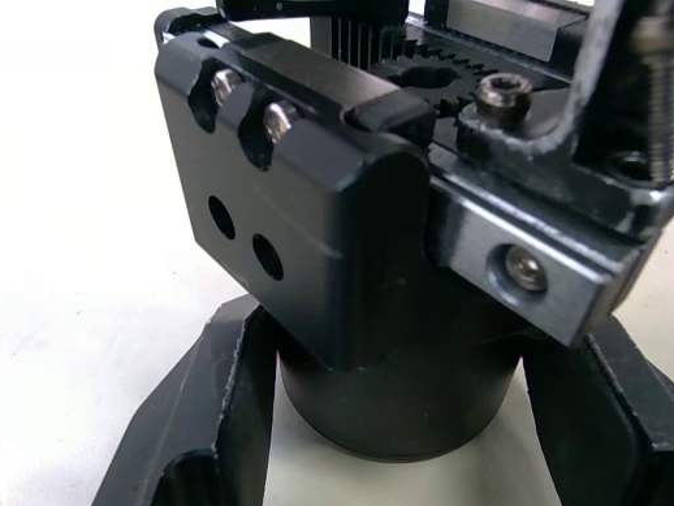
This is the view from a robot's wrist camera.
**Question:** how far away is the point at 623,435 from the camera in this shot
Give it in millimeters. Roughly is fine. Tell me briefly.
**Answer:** It's 59 mm away.

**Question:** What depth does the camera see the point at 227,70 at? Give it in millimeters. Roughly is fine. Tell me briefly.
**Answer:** Approximately 63 mm.

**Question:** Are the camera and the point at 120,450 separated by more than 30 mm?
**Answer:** Yes

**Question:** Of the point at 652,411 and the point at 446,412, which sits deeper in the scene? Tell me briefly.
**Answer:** It's the point at 446,412.

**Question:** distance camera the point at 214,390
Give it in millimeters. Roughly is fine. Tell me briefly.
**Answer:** 63 mm or so.

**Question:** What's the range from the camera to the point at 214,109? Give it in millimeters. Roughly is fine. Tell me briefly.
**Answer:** Estimated at 66 mm.

